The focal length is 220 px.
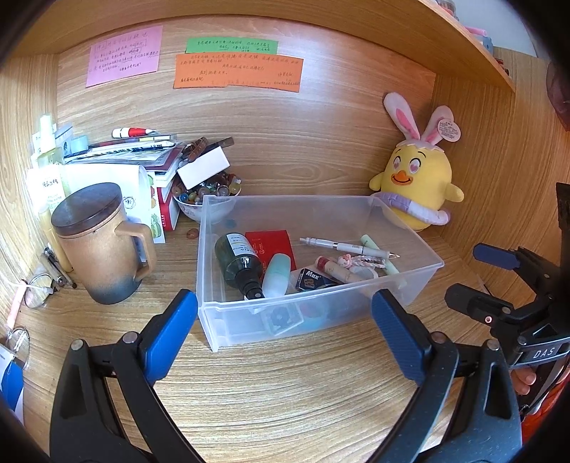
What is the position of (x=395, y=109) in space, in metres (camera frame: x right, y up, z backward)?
(0.219, 0.240, -0.345)

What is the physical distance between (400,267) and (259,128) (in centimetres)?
31.4

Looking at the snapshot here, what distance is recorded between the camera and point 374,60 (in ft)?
0.97

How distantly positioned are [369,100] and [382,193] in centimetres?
18.7

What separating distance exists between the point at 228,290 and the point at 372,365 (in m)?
0.18

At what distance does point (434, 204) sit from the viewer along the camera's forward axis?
32.0 centimetres

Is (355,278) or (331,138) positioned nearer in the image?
(355,278)

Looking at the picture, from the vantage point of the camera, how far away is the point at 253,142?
0.36m

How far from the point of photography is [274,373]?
167 millimetres

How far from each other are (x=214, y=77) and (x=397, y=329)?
0.38 metres

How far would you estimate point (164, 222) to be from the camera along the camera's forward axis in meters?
0.28

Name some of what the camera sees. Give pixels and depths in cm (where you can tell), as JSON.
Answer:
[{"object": "storage bin", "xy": [409, 246], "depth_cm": 25.8}, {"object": "lidded mug", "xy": [98, 246], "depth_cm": 14.7}, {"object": "plush chick", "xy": [415, 191], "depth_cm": 32.9}, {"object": "clear bin", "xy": [420, 265]}]

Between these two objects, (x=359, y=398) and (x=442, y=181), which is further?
(x=442, y=181)

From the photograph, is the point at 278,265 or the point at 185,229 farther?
the point at 185,229

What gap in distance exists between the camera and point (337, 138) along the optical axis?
38.7 centimetres

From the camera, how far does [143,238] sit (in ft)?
0.56

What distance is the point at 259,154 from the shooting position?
371mm

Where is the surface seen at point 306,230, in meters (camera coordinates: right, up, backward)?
(0.031, 0.000, -0.321)
